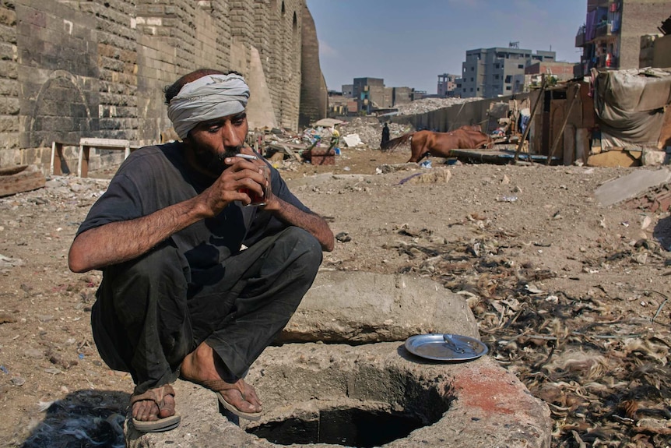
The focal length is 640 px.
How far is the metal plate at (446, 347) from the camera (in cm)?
273.4
